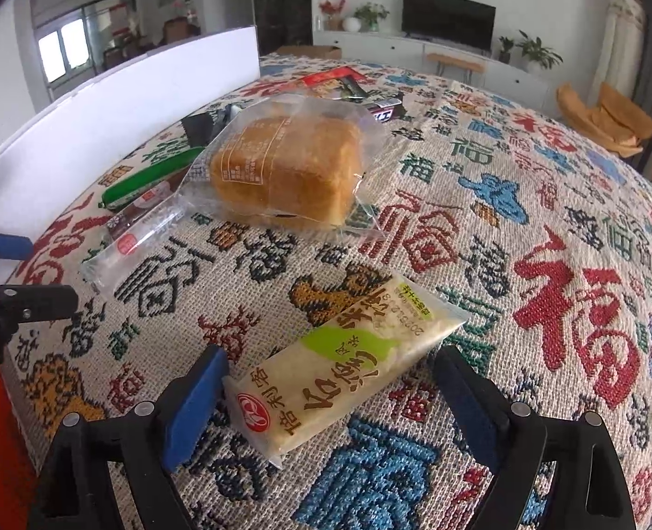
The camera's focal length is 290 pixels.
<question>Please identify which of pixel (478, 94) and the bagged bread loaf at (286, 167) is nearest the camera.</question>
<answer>The bagged bread loaf at (286, 167).</answer>
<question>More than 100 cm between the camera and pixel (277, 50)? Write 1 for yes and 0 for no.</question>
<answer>1</answer>
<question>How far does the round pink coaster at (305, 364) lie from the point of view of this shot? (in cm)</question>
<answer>I can't find the round pink coaster in this picture.</answer>
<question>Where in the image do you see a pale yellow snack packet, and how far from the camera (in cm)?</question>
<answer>(347, 368), 9.5 cm</answer>
